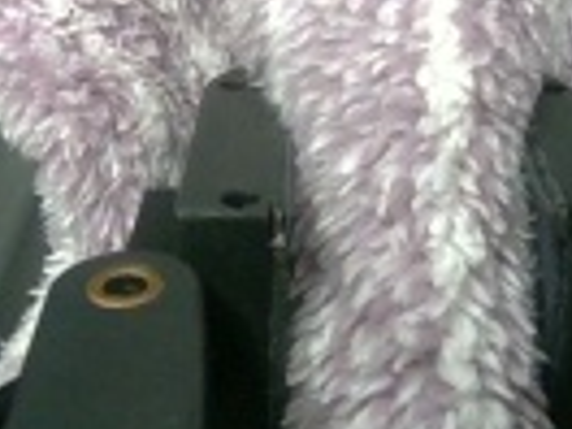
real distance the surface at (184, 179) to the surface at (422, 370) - 26 mm
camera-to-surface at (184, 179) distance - 84 mm
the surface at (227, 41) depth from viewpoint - 110 mm
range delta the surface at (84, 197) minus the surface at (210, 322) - 30 mm
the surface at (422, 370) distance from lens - 82 mm
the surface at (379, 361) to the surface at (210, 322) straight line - 15 mm
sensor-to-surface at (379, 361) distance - 84 mm
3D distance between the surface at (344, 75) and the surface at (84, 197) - 37 mm
